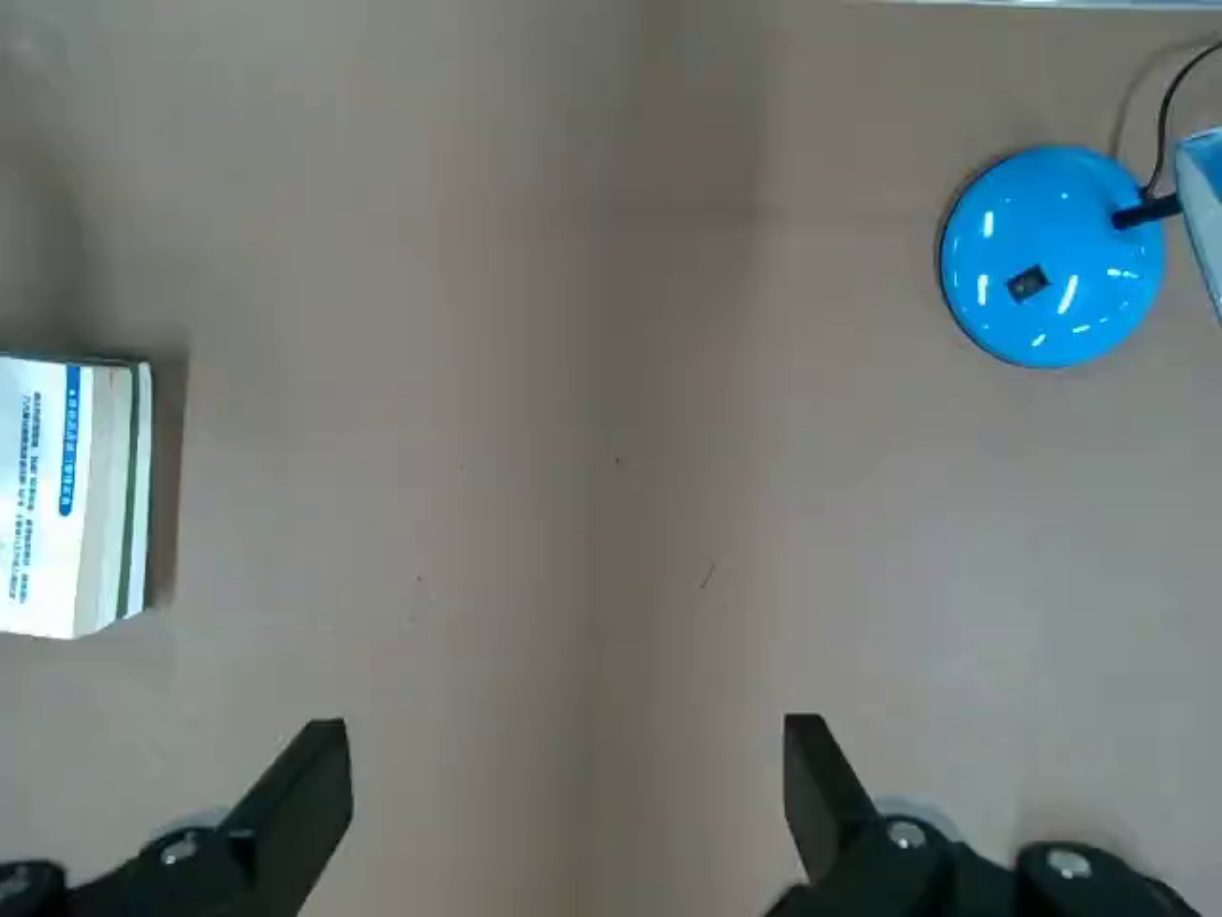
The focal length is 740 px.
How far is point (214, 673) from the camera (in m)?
0.50
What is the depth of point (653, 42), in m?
0.47
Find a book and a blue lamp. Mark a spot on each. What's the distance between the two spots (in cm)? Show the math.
Book: at (73, 415), depth ~ 44.2 cm
Blue lamp: at (1051, 268), depth ~ 45.6 cm
Gap across the image ~ 60.5 cm
Depth gap = 45.6 - 44.2 = 1.4 cm
Straight-line distance = sqrt(gap across the image**2 + depth gap**2) = sqrt(60.5**2 + 1.4**2) = 60.5 cm
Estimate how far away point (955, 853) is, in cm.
9.6
